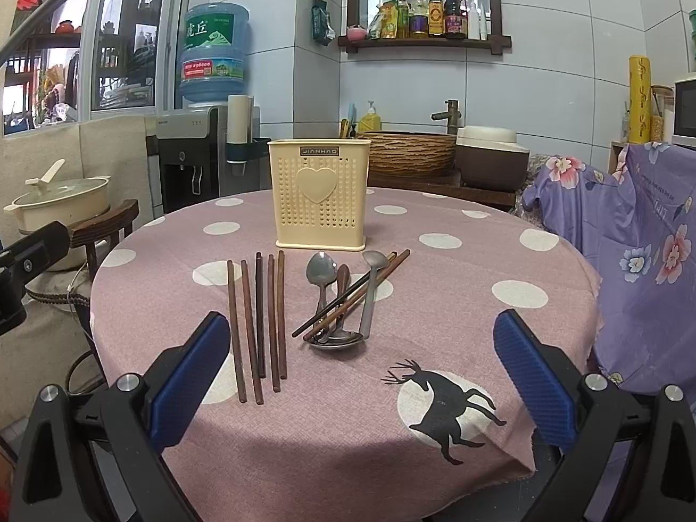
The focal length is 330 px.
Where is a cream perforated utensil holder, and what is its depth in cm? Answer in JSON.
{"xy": [319, 176], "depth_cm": 44.3}
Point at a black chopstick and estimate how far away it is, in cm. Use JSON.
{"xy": [259, 270], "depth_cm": 39.7}
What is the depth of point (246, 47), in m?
1.104
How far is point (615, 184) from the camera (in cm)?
79.1
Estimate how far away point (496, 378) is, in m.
0.220
